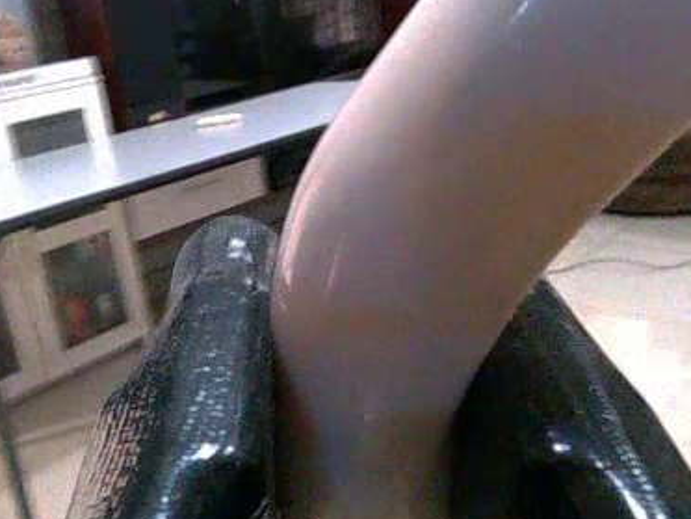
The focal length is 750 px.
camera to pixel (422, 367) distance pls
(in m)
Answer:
0.066
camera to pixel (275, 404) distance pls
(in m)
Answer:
0.072
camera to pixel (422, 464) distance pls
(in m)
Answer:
0.072
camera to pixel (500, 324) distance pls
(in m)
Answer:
0.066
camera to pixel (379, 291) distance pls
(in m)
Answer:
0.063
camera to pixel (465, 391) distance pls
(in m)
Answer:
0.070
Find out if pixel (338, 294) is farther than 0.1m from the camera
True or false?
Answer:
False
